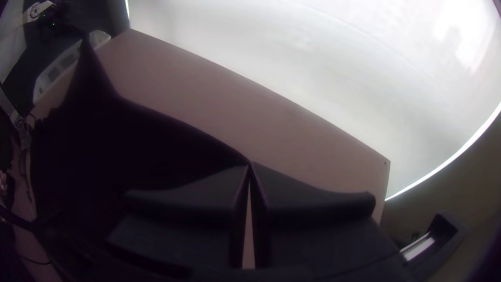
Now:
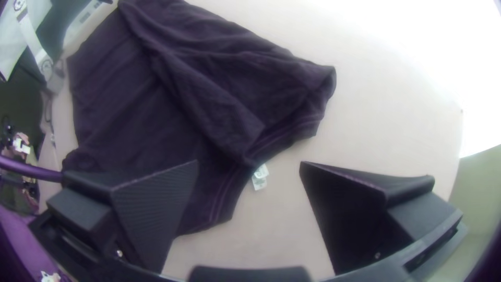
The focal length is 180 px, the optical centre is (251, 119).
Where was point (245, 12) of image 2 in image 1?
[181, 114]
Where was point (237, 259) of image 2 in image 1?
out of view
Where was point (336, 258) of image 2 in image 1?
on the gripper
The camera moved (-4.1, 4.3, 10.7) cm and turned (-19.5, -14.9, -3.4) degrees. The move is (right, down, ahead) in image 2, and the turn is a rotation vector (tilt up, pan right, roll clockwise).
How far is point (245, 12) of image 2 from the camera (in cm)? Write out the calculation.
Match in image 1: (181, 114)
Lens distortion: too large to triangulate
Depth: about 28.7 cm
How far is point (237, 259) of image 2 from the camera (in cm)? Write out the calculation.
Match in image 1: out of view, so can't triangulate
Depth: about 16.9 cm
